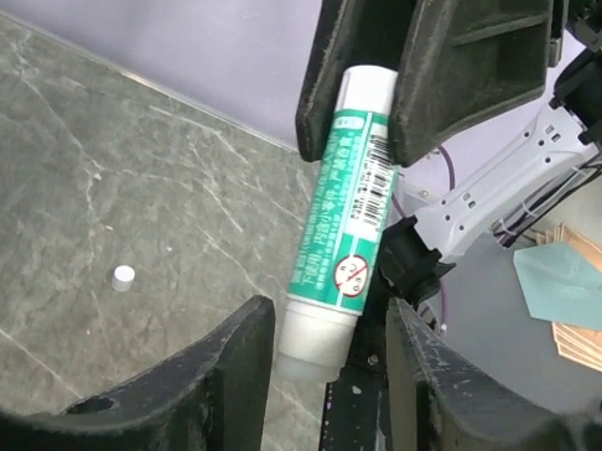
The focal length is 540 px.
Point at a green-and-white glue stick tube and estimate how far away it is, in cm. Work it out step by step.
Position in the image: (354, 183)
Opposite edges: (305, 380), (385, 68)
Size in pixels = √((385 − 305)² + (380 − 68)²) = 322 px
Real size ≈ 7.7 cm
Distance = focal length × real size / size in pixels = 540 × 7.7 / 322 = 12.9 cm
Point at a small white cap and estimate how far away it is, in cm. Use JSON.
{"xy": [124, 271], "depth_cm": 54.7}
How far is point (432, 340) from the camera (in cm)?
11.0
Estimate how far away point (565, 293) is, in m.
0.939
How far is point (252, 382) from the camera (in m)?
0.112
